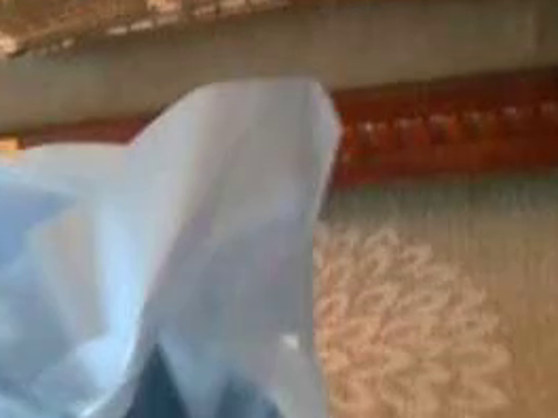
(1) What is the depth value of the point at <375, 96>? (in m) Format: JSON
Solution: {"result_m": 0.766}
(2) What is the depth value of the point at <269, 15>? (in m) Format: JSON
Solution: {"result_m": 0.721}
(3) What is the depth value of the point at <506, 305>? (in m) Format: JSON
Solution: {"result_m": 0.723}
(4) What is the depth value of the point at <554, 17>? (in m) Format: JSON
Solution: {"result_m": 0.703}
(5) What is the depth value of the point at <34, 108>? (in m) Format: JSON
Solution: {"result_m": 0.838}
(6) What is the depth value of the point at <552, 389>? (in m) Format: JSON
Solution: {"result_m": 0.629}
